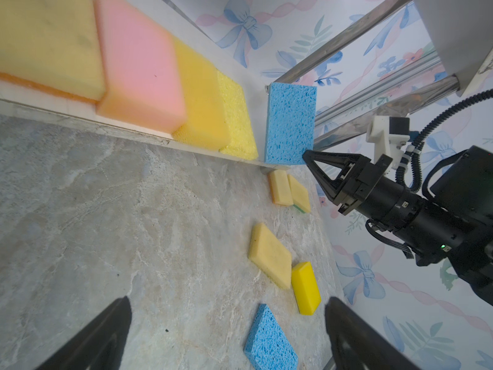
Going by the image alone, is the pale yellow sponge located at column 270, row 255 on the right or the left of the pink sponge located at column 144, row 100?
right
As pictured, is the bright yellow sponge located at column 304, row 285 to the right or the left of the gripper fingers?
right
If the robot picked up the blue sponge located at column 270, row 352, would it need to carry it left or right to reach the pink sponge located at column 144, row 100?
left
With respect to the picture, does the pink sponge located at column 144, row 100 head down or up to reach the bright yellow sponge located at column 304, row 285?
down
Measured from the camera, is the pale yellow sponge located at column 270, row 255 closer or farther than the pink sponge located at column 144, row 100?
farther
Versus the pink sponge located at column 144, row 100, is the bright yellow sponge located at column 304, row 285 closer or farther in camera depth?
farther
